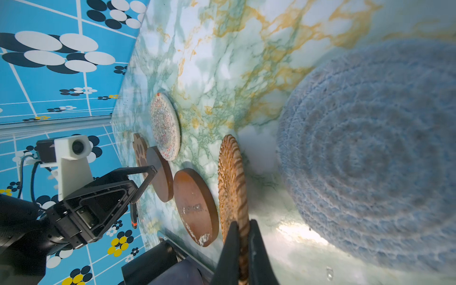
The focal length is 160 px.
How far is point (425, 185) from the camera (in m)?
0.07
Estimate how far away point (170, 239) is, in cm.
35.6
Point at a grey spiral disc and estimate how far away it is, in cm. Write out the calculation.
Location: (370, 153)
Endpoints: (366, 46), (366, 261)
Apparent span = 261 - 46 = 215 px
True span ≈ 11.3 cm
Depth = focal length · true span / apparent span = 160 · 11.3 / 215 = 8.4 cm
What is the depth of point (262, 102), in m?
0.12
